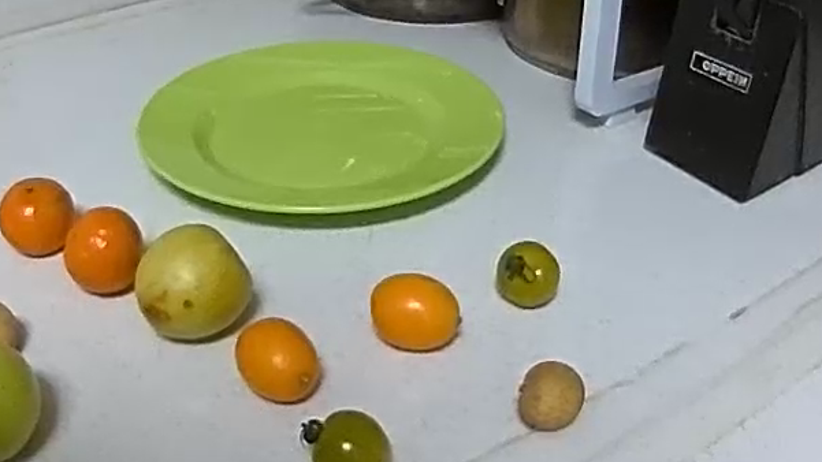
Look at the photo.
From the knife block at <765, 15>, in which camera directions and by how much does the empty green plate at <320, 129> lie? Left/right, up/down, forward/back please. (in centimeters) left by 24.5, down by 5.5, forward by 10.9
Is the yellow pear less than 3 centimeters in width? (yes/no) no
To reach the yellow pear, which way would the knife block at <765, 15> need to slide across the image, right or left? left
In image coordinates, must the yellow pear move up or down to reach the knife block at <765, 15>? up
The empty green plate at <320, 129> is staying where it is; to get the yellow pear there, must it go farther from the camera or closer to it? farther
